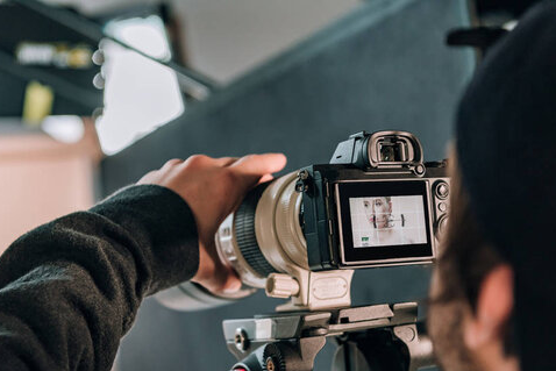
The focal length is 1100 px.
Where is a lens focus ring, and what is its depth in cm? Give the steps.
Position in the image: (249, 233)
Opposite edges: (248, 193), (256, 272)
Span in pixels = √((256 - 248)² + (272 - 193)²) = 79 px
Real span ≈ 6.9 cm
Distance = focal length · real span / span in pixels = 1100 · 6.9 / 79 = 96.1 cm
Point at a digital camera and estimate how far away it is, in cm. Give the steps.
Position in the image: (334, 223)
Opposite edges: (162, 300), (446, 172)
Span in pixels = √((446 - 162)² + (300 - 172)²) = 312 px
Real span ≈ 24.3 cm
Distance = focal length · real span / span in pixels = 1100 · 24.3 / 312 = 85.7 cm
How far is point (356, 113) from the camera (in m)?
1.406
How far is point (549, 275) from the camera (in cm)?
69.0
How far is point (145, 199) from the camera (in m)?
0.965
